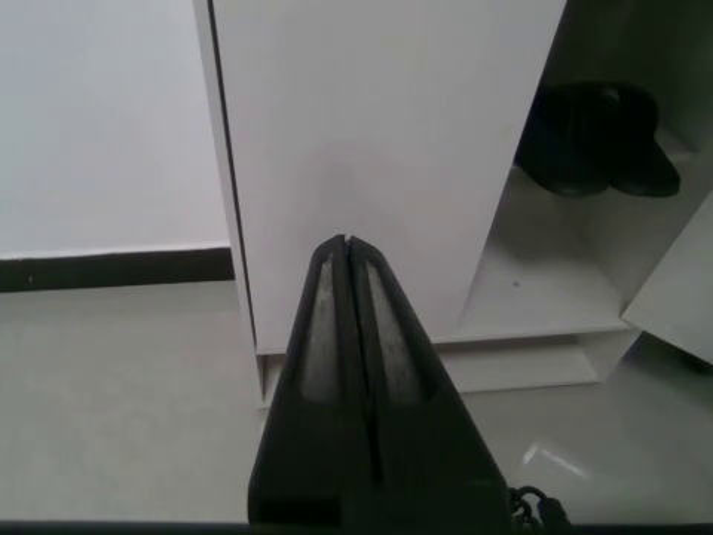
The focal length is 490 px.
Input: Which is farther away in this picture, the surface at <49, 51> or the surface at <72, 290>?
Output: The surface at <72, 290>
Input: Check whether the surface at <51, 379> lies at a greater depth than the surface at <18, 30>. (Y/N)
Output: Y
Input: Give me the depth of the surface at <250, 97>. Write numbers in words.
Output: Three hundred forty-two millimetres
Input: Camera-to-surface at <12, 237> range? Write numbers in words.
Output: Six hundred ninety-one millimetres
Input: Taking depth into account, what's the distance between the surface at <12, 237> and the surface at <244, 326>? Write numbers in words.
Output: Four hundred fifty-four millimetres
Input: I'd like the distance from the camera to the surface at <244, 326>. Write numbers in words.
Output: Five hundred five millimetres
